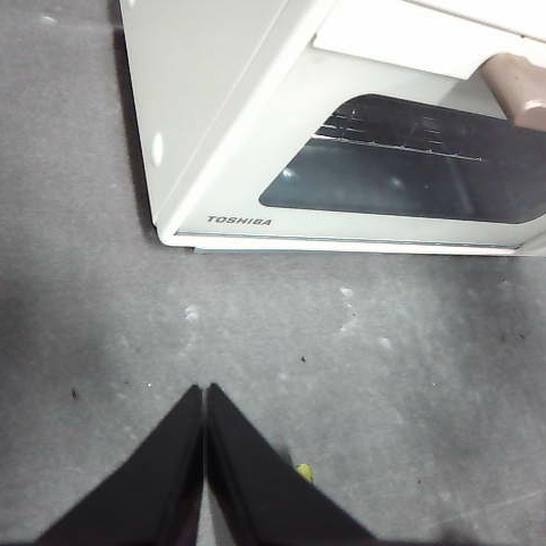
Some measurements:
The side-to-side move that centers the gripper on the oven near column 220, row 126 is 5 millimeters right.
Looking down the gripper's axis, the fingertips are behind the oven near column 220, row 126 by 125 millimeters.
